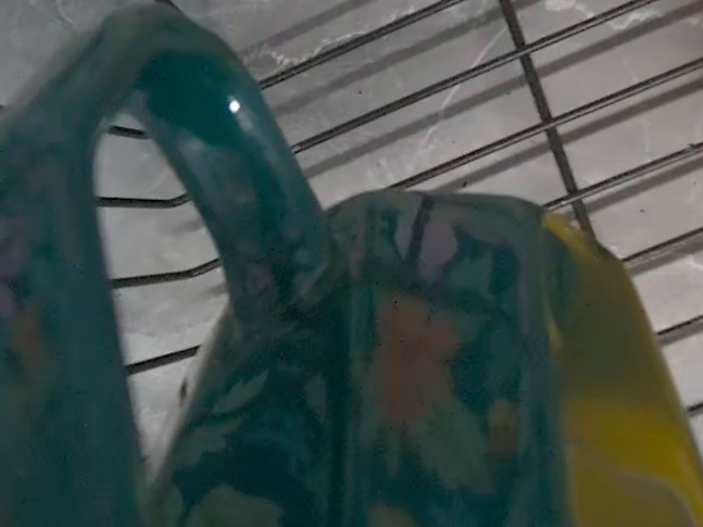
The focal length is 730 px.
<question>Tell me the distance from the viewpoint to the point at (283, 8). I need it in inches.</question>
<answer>11.3 in</answer>
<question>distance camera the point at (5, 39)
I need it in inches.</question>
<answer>12.3 in</answer>
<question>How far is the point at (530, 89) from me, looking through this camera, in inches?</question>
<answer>10.4 in</answer>
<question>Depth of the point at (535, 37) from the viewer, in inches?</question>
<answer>10.4 in</answer>
